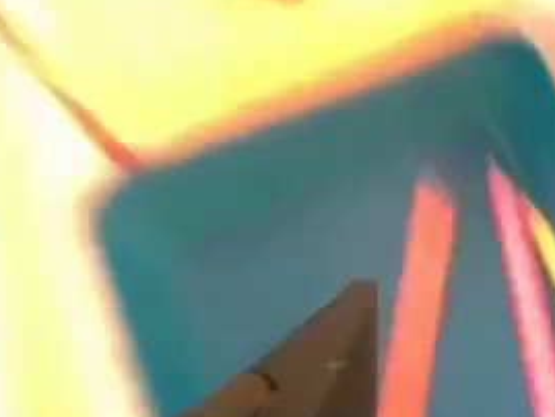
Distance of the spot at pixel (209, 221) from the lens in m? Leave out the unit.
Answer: 0.308
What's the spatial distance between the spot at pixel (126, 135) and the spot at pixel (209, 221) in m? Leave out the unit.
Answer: 0.065
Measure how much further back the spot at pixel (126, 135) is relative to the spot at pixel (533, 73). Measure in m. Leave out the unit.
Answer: 0.065
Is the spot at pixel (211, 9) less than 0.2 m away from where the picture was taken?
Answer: no
